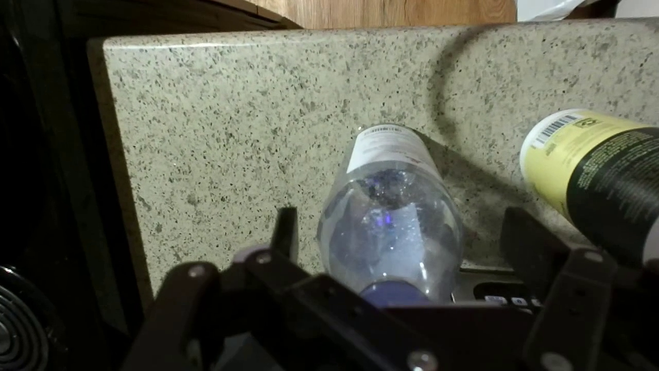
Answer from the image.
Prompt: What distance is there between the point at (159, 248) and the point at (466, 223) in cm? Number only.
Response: 34.1

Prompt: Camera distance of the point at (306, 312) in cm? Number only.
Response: 8.7

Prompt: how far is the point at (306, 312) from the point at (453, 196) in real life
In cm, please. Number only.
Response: 31.4

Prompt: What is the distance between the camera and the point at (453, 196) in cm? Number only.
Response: 37.4

